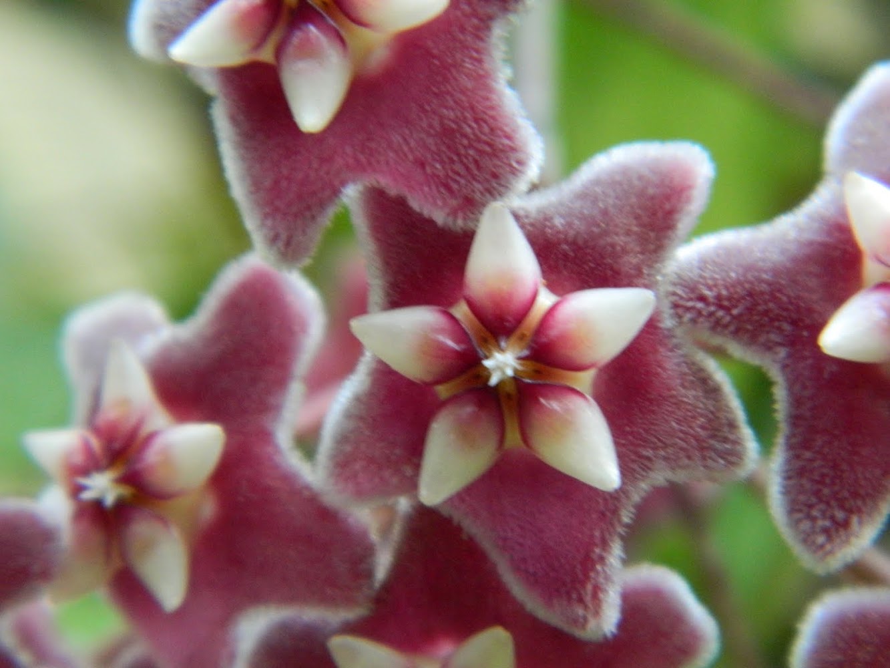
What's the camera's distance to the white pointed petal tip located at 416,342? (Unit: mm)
Around 52 millimeters
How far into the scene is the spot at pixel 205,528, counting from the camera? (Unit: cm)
Around 6.0 centimeters
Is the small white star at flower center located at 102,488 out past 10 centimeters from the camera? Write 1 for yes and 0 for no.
0
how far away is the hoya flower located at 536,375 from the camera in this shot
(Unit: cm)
Around 5.3 centimeters
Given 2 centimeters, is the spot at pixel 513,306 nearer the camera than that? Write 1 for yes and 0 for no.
0
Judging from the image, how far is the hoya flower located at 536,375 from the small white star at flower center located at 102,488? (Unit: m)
Around 0.016 meters
